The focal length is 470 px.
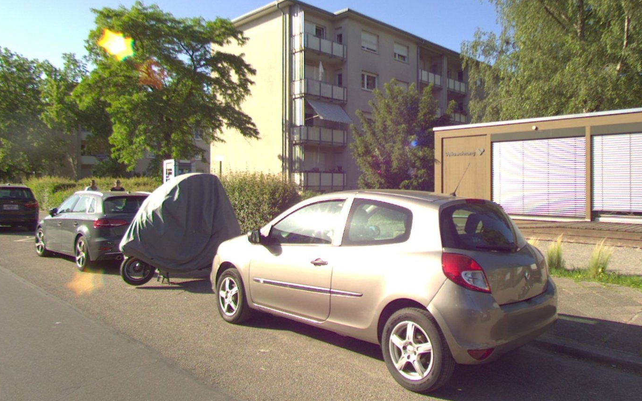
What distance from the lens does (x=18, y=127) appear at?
190ft

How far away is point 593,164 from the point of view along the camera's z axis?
1124 cm

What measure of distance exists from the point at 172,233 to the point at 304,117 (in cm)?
2106

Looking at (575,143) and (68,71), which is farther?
(68,71)

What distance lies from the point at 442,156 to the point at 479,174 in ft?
4.62

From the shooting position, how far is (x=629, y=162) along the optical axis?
10.7 m

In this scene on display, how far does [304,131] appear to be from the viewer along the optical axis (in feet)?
89.5

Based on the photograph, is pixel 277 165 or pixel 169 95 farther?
pixel 277 165

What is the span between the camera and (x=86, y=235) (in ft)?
28.6

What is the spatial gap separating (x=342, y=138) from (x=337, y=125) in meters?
1.50

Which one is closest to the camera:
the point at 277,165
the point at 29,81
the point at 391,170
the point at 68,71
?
the point at 391,170

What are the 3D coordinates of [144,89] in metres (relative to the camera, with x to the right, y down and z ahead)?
(-8.43, -5.23, 23.18)

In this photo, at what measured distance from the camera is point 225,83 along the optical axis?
2693 centimetres

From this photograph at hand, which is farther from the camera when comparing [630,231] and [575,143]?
[575,143]

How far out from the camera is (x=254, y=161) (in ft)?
100

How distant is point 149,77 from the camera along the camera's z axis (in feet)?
80.5

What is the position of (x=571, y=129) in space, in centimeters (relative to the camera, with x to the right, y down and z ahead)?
(653, -178, 1163)

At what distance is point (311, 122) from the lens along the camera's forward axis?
29639 millimetres

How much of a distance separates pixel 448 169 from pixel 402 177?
2.06 m

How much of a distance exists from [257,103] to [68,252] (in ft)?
72.7

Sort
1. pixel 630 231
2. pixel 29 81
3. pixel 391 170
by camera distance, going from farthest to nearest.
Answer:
pixel 29 81 > pixel 391 170 > pixel 630 231

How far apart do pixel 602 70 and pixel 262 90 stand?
2023cm

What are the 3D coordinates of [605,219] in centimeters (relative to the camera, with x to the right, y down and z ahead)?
(709, 45, 1120)
